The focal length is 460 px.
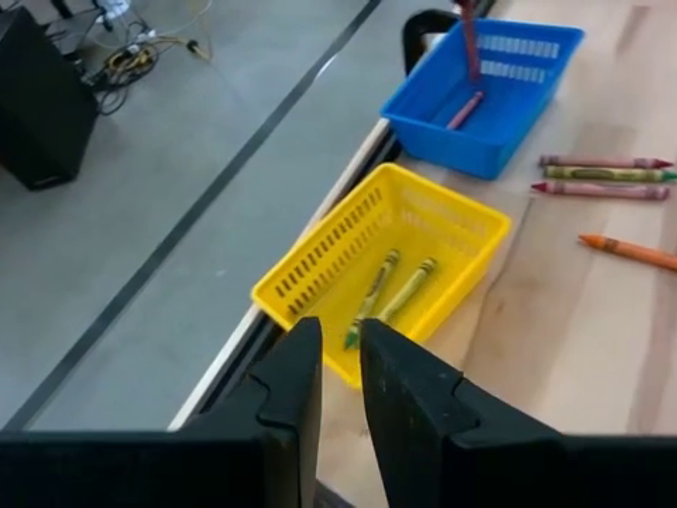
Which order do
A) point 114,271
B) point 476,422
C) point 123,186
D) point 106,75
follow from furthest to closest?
point 106,75, point 123,186, point 114,271, point 476,422

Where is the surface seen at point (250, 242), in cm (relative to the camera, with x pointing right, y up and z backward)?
(-30.4, 4.1, -154.6)

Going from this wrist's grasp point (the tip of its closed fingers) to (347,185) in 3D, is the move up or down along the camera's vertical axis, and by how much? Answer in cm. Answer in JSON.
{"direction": "up", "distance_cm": 8.1}

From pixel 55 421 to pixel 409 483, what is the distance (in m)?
1.583

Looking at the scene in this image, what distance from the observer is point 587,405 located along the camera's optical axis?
0.289 metres

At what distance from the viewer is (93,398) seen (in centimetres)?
132.3

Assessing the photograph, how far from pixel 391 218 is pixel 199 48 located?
2483 mm

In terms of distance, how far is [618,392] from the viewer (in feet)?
0.950

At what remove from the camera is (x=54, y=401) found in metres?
1.354

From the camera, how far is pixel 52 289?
5.395ft

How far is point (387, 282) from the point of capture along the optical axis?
1.198 feet

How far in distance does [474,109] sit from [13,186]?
7.946ft

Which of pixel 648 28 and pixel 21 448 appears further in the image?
pixel 648 28

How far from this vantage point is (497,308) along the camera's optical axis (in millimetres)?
338

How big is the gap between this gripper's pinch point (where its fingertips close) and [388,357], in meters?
0.027

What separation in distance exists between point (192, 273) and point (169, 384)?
39.3cm

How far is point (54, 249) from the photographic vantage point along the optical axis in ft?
5.841

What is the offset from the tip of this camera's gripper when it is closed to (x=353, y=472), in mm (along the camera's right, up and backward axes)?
(8, -121, -185)

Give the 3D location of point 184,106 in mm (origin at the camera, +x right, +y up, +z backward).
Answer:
(-752, 716, -2166)

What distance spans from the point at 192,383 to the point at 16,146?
1.389 m

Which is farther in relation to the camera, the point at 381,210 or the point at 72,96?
the point at 72,96

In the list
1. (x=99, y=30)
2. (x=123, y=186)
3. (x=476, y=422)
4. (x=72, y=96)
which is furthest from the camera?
(x=99, y=30)

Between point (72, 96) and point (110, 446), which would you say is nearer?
point (110, 446)

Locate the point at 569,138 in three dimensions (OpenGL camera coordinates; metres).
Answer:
(0.199, 0.100, -0.414)

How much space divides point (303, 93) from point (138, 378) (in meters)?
1.332

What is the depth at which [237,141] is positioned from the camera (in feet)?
6.220

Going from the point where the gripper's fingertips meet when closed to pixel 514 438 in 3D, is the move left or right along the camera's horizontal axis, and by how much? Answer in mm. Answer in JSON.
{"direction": "right", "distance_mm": 21}
